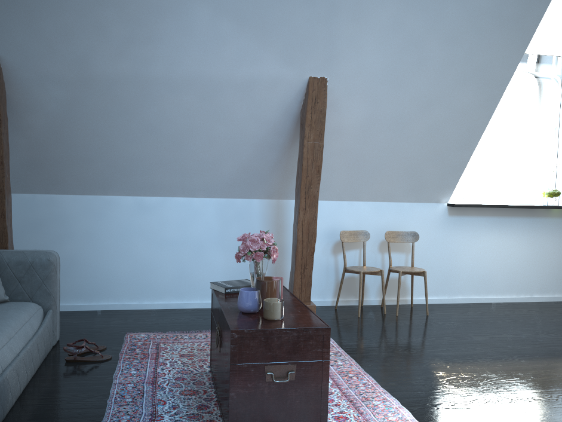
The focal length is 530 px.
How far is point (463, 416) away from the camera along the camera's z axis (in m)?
2.53

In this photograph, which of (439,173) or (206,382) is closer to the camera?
(206,382)

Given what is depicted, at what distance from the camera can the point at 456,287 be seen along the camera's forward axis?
5.07m

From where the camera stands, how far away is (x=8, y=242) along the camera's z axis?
12.0 feet

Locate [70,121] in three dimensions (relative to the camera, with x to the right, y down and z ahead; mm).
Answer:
(-1519, -645, 3814)

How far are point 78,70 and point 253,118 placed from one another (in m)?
1.27

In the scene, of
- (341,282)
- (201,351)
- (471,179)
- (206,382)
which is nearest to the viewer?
(206,382)

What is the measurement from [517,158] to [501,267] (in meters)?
16.6

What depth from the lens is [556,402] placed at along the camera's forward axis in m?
2.74

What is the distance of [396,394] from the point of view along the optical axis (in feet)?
9.15

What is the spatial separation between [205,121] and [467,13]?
200cm

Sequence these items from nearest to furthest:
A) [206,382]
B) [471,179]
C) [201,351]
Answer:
[206,382]
[201,351]
[471,179]

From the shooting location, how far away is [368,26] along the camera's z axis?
11.9ft

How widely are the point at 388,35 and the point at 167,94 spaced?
161cm

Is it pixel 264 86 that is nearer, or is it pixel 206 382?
pixel 206 382

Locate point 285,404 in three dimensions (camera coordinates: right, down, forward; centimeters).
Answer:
(2, 81, 221)

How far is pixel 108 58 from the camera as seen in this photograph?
3.53m

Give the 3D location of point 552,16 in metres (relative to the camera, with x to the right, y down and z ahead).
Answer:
(2.32, -1.67, 4.58)

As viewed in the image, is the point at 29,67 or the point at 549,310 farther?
the point at 549,310

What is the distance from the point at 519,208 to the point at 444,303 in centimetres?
115

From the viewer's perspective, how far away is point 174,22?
3.42m

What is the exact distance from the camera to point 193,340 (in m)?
3.61

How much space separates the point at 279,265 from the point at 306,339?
8.13ft
